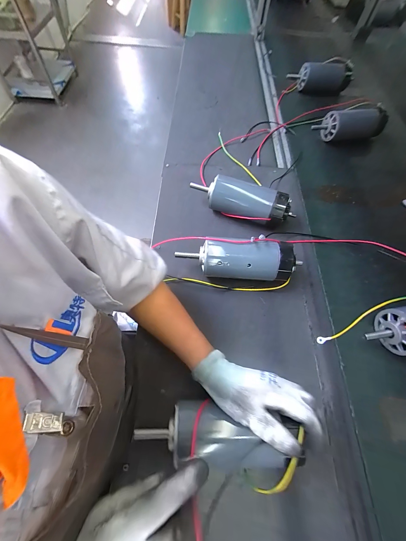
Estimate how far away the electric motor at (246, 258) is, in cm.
42.6
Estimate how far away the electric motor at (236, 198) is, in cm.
49.0
